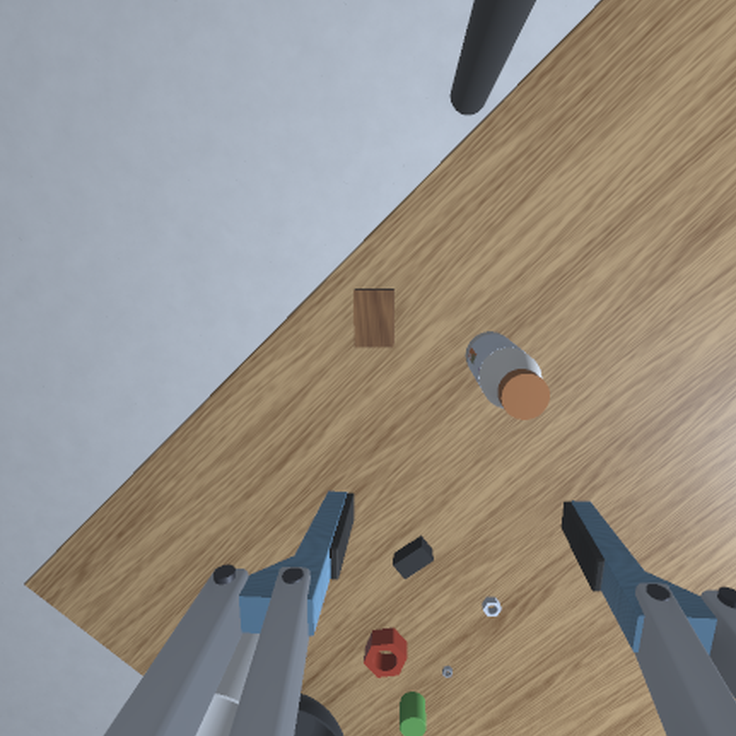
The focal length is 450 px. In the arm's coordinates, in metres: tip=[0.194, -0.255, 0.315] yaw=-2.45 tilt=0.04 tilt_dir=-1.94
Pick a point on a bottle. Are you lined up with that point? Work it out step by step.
Bottle: pixel (508, 376)
Where the gripper would land: (424, 345)
Offset right in the picture ≈ 0.049 m
Offset up in the picture ≈ 0.004 m
Picture right, in the arm's axes = (cos(yaw), sin(yaw)) = (cos(-2.45), sin(-2.45)) = (-0.770, -0.638)
Picture up, in the arm's axes = (-sin(yaw), cos(yaw)) = (0.638, -0.770)
Move = offset right · picture right + offset up · picture up = 0.049 · (-0.770, -0.638) + 0.004 · (0.638, -0.770) = (-0.035, -0.034) m
New position = tip + move = (0.194, -0.255) + (-0.035, -0.034) = (0.159, -0.289) m
Distance to move = √((-0.035)² + (-0.034)²) = 0.049 m
Lined up (within 0.02 m)? 0.049 ≥ 0.02, so no
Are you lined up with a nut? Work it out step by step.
Nut: pixel (490, 610)
Where the gripper would land: (424, 345)
Offset right in the picture ≈ 0.075 m
Offset up in the picture ≈ -0.271 m
Picture right, in the arm's axes = (cos(yaw), sin(yaw)) = (cos(-2.45), sin(-2.45)) = (-0.770, -0.638)
Picture up, in the arm's axes = (-sin(yaw), cos(yaw)) = (0.638, -0.770)
Move = offset right · picture right + offset up · picture up = 0.075 · (-0.770, -0.638) + (-0.271) · (0.638, -0.770) = (-0.231, 0.161) m
New position = tip + move = (0.194, -0.255) + (-0.231, 0.161) = (-0.037, -0.094) m
Distance to move = √((-0.231)² + 0.161²) = 0.282 m
Lined up (within 0.02 m)? 0.282 ≥ 0.02, so no
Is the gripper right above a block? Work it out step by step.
Block: pixel (374, 318)
Where the gripper would land: (424, 345)
Offset right in the picture ≈ -0.042 m
Offset up in the picture ≈ 0.026 m
Picture right, in the arm's axes = (cos(yaw), sin(yaw)) = (cos(-2.45), sin(-2.45)) = (-0.770, -0.638)
Picture up, in the arm's axes = (-sin(yaw), cos(yaw)) = (0.638, -0.770)
Move = offset right · picture right + offset up · picture up = -0.042 · (-0.770, -0.638) + 0.026 · (0.638, -0.770) = (0.049, 0.007) m
New position = tip + move = (0.194, -0.255) + (0.049, 0.007) = (0.243, -0.248) m
Distance to move = √(0.049² + 0.007²) = 0.049 m
Lined up (within 0.02 m)? 0.049 ≥ 0.02, so no
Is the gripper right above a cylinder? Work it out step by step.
Cylinder: pixel (412, 716)
Where the gripper would land: (424, 345)
Offset right in the picture ≈ -0.003 m
Offset up in the picture ≈ -0.377 m
Picture right, in the arm's axes = (cos(yaw), sin(yaw)) = (cos(-2.45), sin(-2.45)) = (-0.770, -0.638)
Picture up, in the arm's axes = (-sin(yaw), cos(yaw)) = (0.638, -0.770)
Move = offset right · picture right + offset up · picture up = -0.003 · (-0.770, -0.638) + (-0.377) · (0.638, -0.770) = (-0.238, 0.292) m
New position = tip + move = (0.194, -0.255) + (-0.238, 0.292) = (-0.044, 0.037) m
Distance to move = √((-0.238)² + 0.292²) = 0.377 m
Lined up (within 0.02 m)? 0.377 ≥ 0.02, so no
